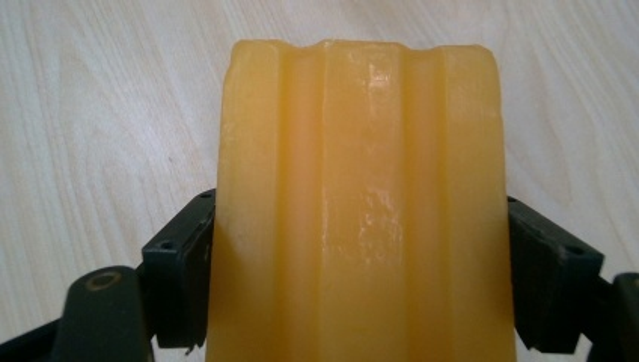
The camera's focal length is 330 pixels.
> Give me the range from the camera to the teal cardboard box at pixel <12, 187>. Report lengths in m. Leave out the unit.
No teal cardboard box in this image.
> Could you work out the distance between the surface at <181, 153> and the tabletop at pixel <91, 113>? Report lengths in m. Leave out the unit.
0.043
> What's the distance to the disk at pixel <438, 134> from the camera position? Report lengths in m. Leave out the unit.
Not in this picture.
